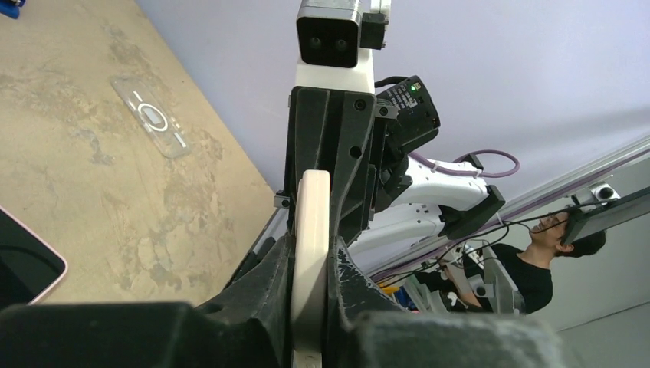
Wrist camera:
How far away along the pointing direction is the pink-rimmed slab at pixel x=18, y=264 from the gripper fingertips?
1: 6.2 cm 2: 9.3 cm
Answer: 1
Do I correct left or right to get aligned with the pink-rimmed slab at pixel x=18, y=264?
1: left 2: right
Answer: 1
